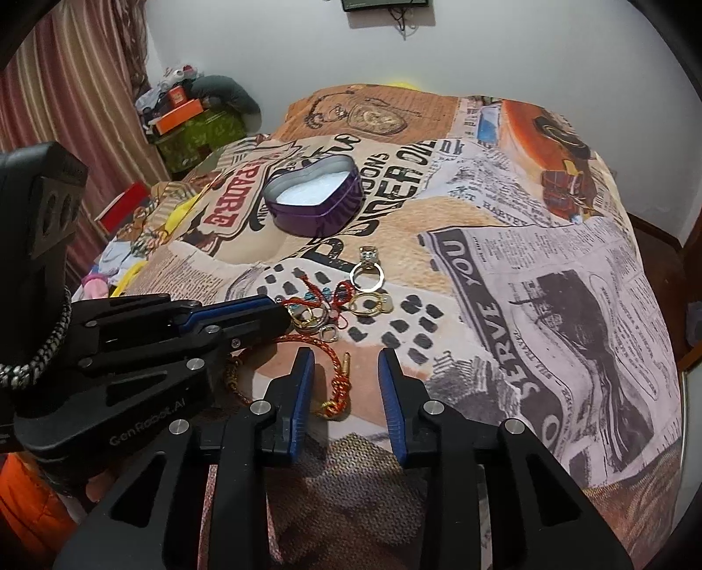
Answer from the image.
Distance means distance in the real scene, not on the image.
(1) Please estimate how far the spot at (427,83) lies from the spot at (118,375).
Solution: 147.1 cm.
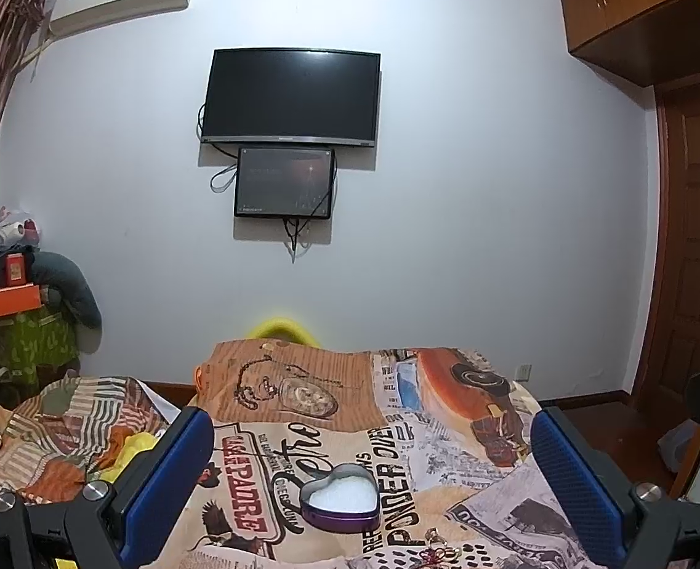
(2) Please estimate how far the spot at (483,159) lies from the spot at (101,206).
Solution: 179.6 cm.
